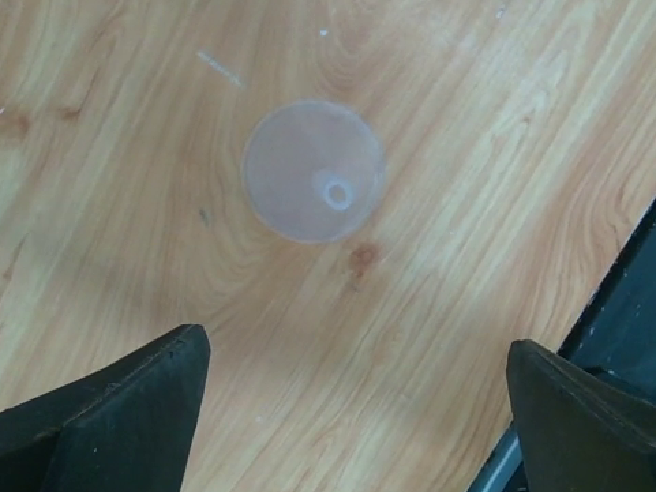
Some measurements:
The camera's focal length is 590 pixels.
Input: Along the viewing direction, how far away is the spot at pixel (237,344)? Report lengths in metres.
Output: 0.280
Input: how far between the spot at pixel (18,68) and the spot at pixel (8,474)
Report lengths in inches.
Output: 8.9
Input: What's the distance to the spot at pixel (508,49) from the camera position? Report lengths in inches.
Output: 10.6
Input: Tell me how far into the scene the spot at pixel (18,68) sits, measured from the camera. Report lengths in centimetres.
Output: 25.0
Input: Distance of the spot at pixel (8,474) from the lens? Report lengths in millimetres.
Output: 67
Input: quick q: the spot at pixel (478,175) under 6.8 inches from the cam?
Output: no
